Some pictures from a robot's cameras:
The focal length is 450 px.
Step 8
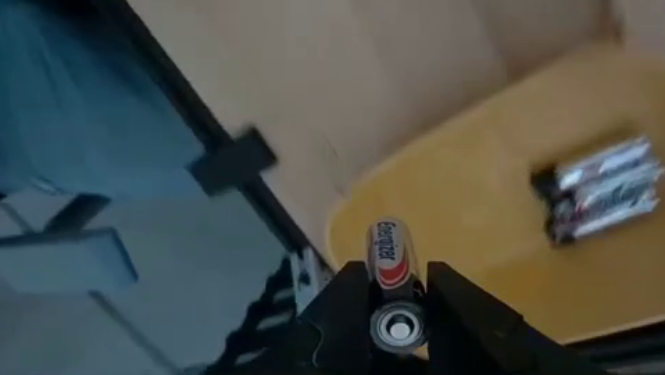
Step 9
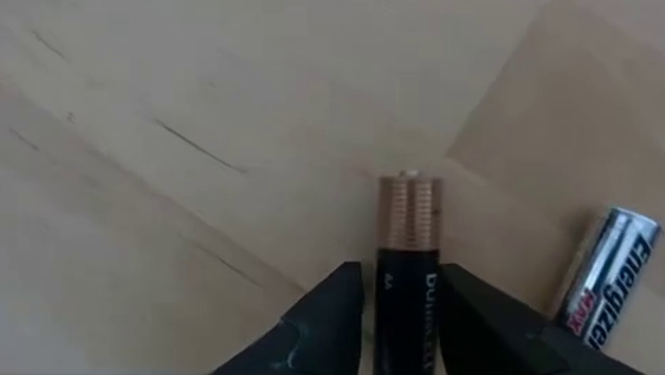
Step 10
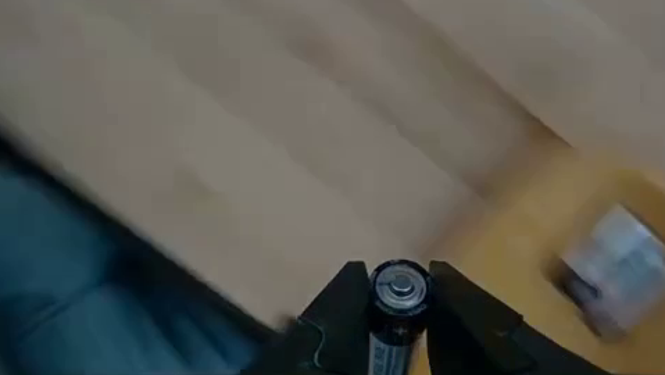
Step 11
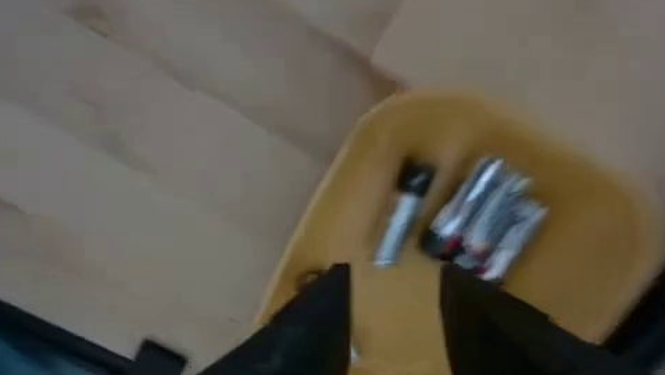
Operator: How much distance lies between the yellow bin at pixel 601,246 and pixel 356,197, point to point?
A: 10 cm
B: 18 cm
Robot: A
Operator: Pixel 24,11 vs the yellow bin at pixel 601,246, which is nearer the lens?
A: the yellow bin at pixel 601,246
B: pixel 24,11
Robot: A
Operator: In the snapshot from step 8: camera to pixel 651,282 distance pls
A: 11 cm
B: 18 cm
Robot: B
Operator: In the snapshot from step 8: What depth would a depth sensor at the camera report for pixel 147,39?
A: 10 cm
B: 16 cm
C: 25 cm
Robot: C
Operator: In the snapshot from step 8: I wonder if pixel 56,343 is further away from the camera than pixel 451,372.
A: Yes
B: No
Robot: A
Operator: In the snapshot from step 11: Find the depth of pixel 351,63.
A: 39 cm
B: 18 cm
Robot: B
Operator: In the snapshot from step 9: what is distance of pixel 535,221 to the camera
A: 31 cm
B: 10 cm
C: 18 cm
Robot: B
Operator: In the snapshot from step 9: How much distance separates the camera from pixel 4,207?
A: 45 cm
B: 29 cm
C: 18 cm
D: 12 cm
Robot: D
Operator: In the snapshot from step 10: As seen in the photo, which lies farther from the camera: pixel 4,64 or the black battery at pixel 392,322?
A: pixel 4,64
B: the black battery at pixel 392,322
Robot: A
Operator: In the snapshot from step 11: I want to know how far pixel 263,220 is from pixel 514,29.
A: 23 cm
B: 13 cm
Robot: B
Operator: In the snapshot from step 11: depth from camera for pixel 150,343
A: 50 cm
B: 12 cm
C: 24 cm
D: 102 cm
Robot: C
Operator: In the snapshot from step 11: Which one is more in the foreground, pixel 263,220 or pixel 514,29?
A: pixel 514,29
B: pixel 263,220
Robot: A
